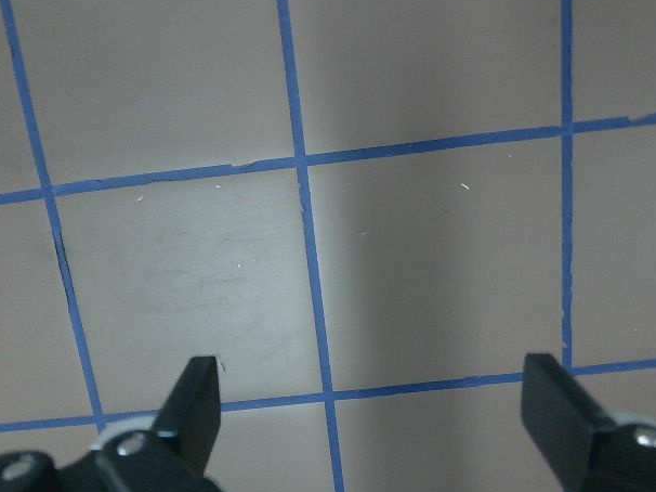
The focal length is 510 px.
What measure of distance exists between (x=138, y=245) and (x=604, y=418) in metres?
0.445

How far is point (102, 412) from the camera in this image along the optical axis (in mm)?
523

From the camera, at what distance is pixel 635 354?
1.618 feet

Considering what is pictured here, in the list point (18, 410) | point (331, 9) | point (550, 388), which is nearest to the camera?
point (550, 388)

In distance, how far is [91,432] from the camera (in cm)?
52.9

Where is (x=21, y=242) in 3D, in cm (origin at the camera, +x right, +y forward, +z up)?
(-29.2, 48.3, 0.4)

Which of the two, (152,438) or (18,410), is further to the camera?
(18,410)

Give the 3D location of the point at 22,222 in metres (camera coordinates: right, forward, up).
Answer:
(-0.288, 0.479, 0.022)

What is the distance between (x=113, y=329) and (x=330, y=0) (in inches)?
14.51

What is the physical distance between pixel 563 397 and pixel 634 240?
0.421m

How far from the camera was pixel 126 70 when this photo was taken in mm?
445

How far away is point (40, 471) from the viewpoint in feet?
0.304

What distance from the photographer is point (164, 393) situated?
0.516m

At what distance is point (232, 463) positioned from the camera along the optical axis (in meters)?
0.533

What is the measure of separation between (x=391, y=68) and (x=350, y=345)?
10.26 inches

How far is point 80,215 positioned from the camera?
1.560 ft

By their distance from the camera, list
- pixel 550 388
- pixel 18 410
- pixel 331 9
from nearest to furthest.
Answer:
pixel 550 388
pixel 331 9
pixel 18 410

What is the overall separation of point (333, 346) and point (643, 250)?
0.306 metres

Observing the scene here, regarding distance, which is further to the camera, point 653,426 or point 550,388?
point 550,388

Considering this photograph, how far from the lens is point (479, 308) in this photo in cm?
48.6

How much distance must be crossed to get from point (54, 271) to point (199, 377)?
16.84 inches

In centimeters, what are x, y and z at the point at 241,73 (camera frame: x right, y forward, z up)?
(-7.5, 44.3, 15.1)

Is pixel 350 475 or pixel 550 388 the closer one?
pixel 550 388
